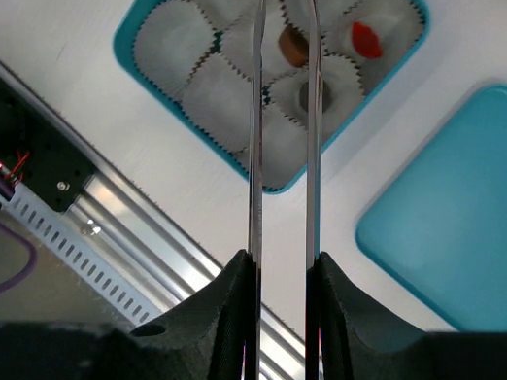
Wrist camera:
Query: In this frame rotated by 180 degrees, is the vacant crinkled paper cup seen at <176, 34> to the left or right of the chocolate seen at <292, 42>?
Result: right
Query: Which direction, right or left, is a sideways-moving arm going if it passes over the chocolate seen at <292, 42> before the vacant crinkled paper cup seen at <176, 34>?
Result: left
